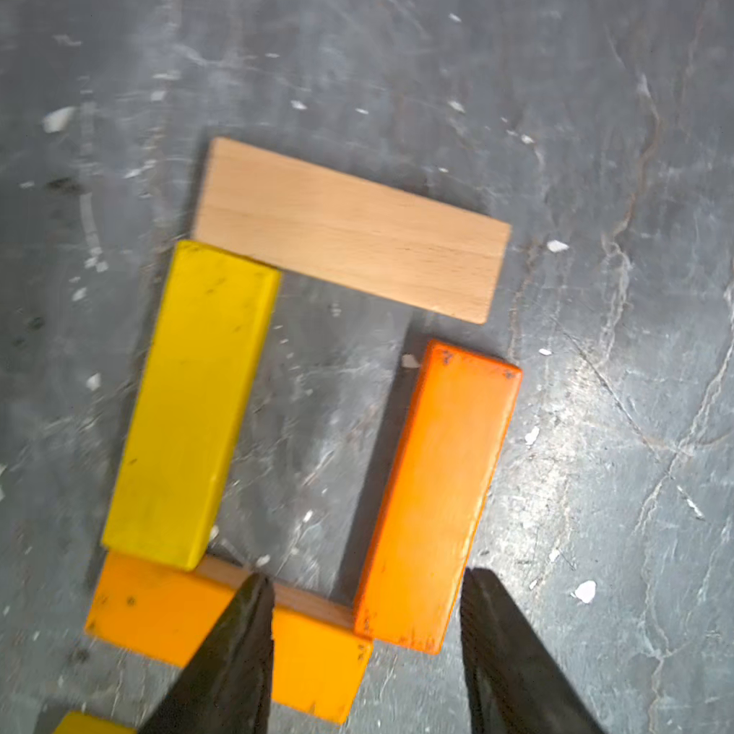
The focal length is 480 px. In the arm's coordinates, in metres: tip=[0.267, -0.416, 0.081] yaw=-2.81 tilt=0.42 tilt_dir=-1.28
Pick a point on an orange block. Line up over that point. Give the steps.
Orange block: at (434, 496)
Going straight down, the gripper lands at: (363, 484)
Gap right in the image ~ 0.021 m
Gap up in the image ~ 0.001 m
Image right, in the arm's axes = (cos(yaw), sin(yaw)) = (cos(-2.81), sin(-2.81)) = (-0.946, -0.326)
Image up, in the arm's axes = (-sin(yaw), cos(yaw)) = (0.326, -0.946)
Move = gap right * image right + gap up * image up = 0.021 * (-0.946, -0.326) + 0.001 * (0.326, -0.946) = (-0.020, -0.008) m
New position = tip + move = (0.267, -0.416) + (-0.020, -0.008) = (0.247, -0.424) m
Distance to move = sqrt((-0.020)**2 + (-0.008)**2) = 0.022 m
Lined up before the move (within 0.02 m)? 0.022 >= 0.02, so no
